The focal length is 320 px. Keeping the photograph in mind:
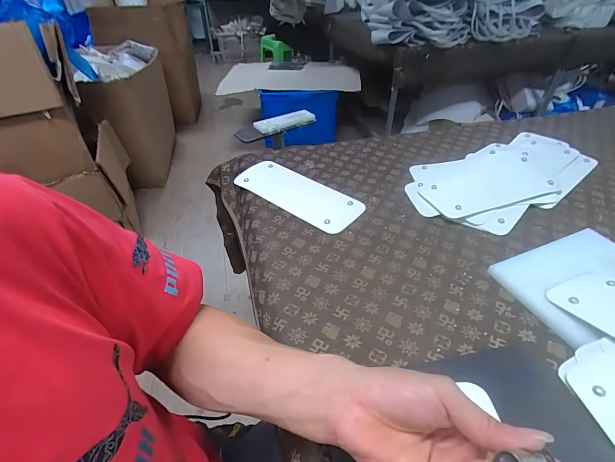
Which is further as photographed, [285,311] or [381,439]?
[285,311]

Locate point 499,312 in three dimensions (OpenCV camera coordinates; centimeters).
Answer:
(28.3, 12.0, 47.7)

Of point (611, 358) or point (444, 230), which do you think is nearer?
point (611, 358)

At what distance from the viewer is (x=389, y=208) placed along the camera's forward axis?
2.190 ft

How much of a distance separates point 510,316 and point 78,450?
514mm

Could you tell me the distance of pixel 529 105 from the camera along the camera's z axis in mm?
2308

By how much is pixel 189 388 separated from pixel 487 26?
7.818 ft

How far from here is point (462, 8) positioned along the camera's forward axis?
1818 mm

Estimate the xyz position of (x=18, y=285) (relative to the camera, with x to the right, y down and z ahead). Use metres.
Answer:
(-0.165, 0.031, 0.186)

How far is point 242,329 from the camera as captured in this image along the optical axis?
0.329m

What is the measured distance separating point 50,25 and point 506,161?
136.4cm

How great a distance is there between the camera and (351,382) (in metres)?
0.250

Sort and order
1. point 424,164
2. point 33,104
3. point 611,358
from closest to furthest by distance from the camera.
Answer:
point 611,358 → point 424,164 → point 33,104

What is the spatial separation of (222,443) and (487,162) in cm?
78.1

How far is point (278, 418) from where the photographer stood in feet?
0.880

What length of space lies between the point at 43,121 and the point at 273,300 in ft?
3.522

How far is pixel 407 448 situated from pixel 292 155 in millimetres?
692

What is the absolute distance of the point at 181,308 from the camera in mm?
318

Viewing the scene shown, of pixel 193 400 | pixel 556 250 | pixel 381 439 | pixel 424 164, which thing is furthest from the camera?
pixel 424 164

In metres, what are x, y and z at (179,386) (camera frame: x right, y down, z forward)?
(-0.126, 0.152, 0.318)

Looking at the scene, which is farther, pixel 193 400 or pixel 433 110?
pixel 433 110

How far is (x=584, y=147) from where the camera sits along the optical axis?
2.715 feet

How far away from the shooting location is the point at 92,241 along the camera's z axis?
0.239 meters
